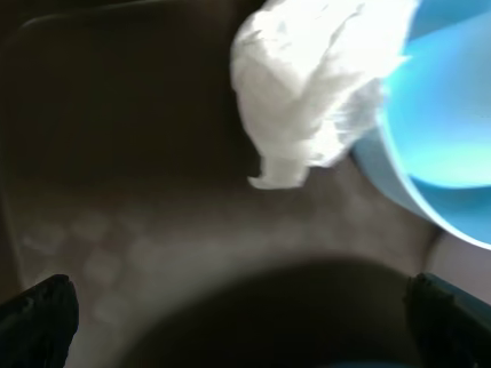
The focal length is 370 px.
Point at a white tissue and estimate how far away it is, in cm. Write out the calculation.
Location: (317, 48)
Edge pixels: (235, 39), (382, 85)
Size in pixels = √((382 − 235)² + (85 − 39)²) = 154 px
True size ≈ 5.4 cm
Distance from the camera = focal length × true size / size in pixels = 370 × 5.4 / 154 = 13.0 cm
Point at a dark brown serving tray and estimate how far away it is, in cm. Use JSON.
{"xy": [90, 156], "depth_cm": 15.1}
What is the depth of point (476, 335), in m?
0.065
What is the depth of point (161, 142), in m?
0.157
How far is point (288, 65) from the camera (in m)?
0.120
